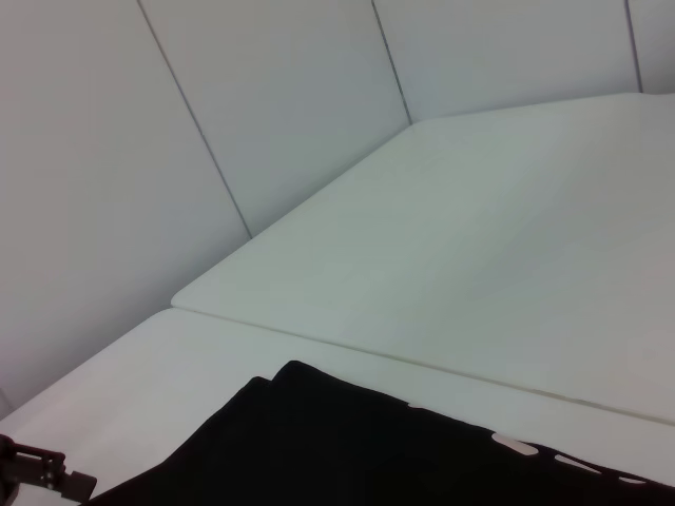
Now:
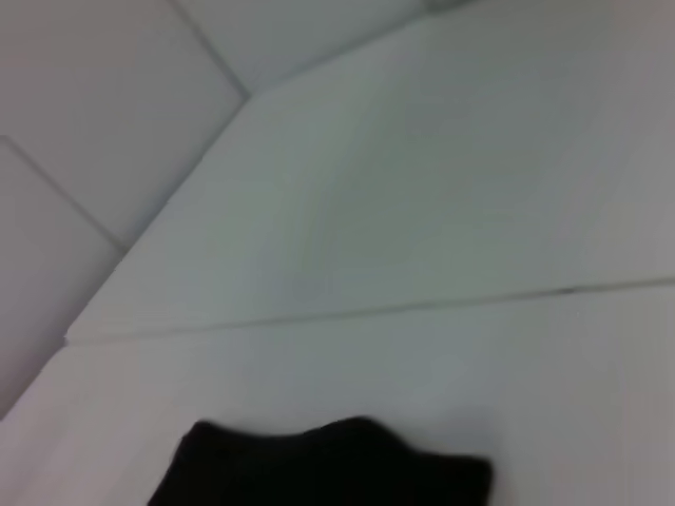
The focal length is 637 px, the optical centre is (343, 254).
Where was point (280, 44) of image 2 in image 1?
[463, 81]
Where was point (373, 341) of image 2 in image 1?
[518, 421]
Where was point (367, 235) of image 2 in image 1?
[526, 301]
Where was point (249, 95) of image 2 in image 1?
[413, 121]
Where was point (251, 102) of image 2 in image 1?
[413, 129]
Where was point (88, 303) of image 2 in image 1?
[203, 272]
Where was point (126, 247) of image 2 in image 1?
[254, 230]
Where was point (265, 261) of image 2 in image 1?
[400, 291]
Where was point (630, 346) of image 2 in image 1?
out of view
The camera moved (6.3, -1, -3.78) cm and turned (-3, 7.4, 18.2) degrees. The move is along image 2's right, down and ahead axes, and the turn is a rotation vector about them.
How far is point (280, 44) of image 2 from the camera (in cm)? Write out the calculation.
In image 1: (463, 81)
Lens distortion: small
With the camera's turn undone = (463, 81) rotated by (3, -7.4, -18.2) degrees = (317, 31)
Disparity in x = 317 - 280 = 37 px
Pixels from centre = 317 - 343 = -26 px
Depth = (focal length * move right - pixels from centre * move ahead) / disparity = (637 * 6.3 - (-26) * (-3.78)) / 37 = (4013.1 - 98.28) / 37 = 3914.82 / 37 = 105.8 cm
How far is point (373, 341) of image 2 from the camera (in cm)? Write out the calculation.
In image 1: (518, 421)
Lens distortion: small
With the camera's turn undone = (518, 421) rotated by (3, -7.4, -18.2) degrees = (468, 334)
Disparity in x = 468 - 373 = 95 px
Pixels from centre = 468 - 343 = 125 px
Depth = (focal length * move right - pixels from centre * move ahead) / disparity = (637 * 6.3 - 125 * (-3.78)) / 95 = (4013.1 - (-472.5)) / 95 = 4485.6 / 95 = 47.2 cm
